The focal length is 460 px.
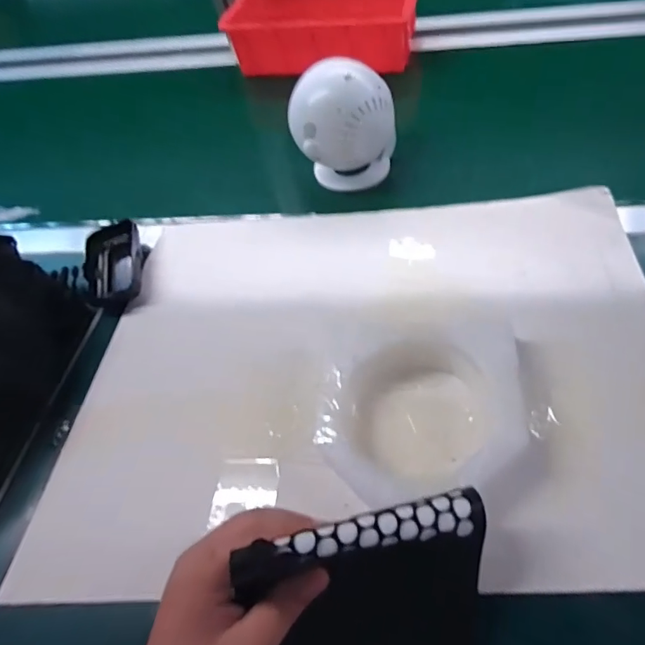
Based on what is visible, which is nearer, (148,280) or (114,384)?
(114,384)

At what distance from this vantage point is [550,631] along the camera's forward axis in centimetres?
28.1

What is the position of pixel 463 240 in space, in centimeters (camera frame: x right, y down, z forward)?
(14.7, -8.7, 44.4)

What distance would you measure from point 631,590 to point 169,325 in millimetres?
411

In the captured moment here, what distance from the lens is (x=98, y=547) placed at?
41.0 centimetres

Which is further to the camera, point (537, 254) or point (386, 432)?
point (537, 254)

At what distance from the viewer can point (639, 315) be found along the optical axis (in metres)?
0.358

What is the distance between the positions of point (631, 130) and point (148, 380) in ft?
2.508

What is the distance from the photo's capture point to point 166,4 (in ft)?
5.636

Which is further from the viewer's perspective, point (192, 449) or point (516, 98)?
point (516, 98)

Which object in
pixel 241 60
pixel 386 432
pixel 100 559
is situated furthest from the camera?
pixel 241 60

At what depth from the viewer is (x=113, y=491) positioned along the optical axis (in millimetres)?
420

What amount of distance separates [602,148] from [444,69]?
297mm

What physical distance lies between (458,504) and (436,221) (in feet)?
0.957

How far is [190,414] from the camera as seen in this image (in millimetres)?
464

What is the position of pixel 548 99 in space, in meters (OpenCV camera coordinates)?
(0.384, -0.378, 0.681)

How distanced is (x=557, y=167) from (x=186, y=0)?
1695mm

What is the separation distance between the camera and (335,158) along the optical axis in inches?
18.81

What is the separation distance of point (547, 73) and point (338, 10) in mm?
353

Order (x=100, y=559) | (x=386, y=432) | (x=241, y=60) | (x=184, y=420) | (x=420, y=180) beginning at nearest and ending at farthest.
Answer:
(x=386, y=432)
(x=100, y=559)
(x=184, y=420)
(x=241, y=60)
(x=420, y=180)

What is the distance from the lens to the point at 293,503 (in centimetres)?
34.8

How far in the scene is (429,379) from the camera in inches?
14.59

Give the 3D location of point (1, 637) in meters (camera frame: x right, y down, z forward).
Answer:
(-0.215, 0.212, 0.385)
